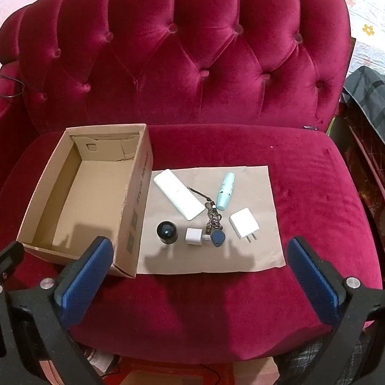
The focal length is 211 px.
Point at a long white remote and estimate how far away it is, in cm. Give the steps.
Pixel: (178, 194)
Opposite edges: (169, 201), (185, 186)
Span in pixels = sqrt((185 - 169)^2 + (201 - 186)^2) = 22 px
Real span ≈ 4.7 cm
Depth = focal length * real span / span in pixels = 211 * 4.7 / 22 = 45.1 cm
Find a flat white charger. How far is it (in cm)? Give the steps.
Pixel: (243, 222)
Opposite edges: (237, 211), (251, 236)
Span in pixels = sqrt((251 - 237)^2 + (236 - 211)^2) = 29 px
Real span ≈ 5.7 cm
Depth = focal length * real span / span in pixels = 211 * 5.7 / 29 = 41.5 cm
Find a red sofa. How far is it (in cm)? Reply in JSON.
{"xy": [205, 76], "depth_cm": 54.8}
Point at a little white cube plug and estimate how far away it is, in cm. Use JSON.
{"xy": [193, 236], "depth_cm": 38.3}
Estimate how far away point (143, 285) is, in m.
0.346
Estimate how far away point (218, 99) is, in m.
0.583
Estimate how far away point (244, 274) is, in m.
0.365
